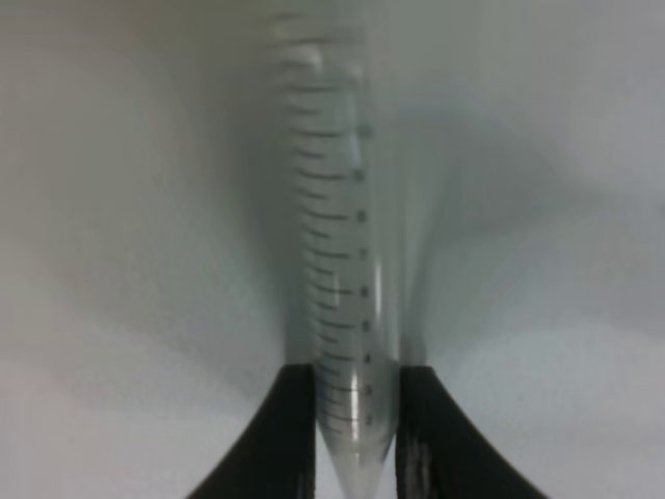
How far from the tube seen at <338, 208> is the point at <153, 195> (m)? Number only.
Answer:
0.036
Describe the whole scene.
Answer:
A see-through graduated tube runs down the middle of the view, narrowing to a point at the bottom between two black gripper fingers. The background is a plain, pale greyish surface with soft shadows. The image is somewhat blurry, especially towards the top of the tube.
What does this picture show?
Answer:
A clear tube with dark measuring marks and a tapered tip lies on a pale surface, with its lower end between two black gripper fingers.
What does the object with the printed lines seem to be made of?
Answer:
Clear plastic or glass
